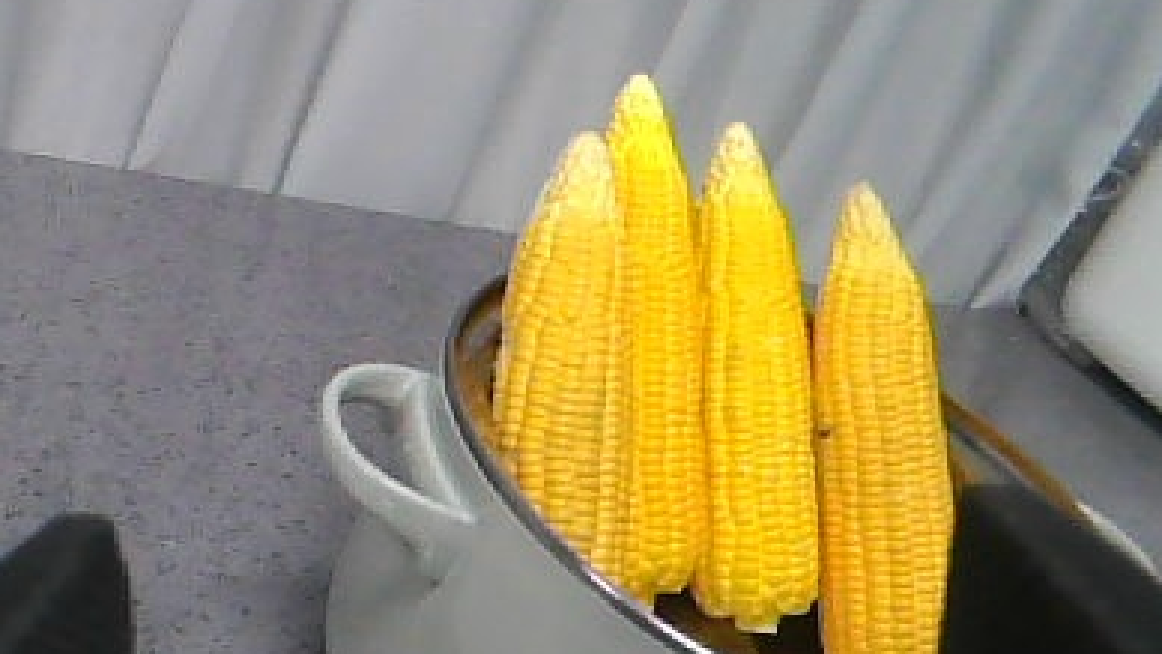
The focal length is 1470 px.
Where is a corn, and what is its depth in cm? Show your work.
Position in the image: (876, 365)
Edges: (815, 449), (944, 444)
Apparent span = √((944 - 815)² + (449 - 444)²) = 129 px
True span ≈ 4.4 cm
Distance = focal length × true span / apparent span = 1470 × 4.4 / 129 = 50.1 cm
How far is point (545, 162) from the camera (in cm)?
88.2
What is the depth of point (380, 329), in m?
0.728
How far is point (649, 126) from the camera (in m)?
0.521
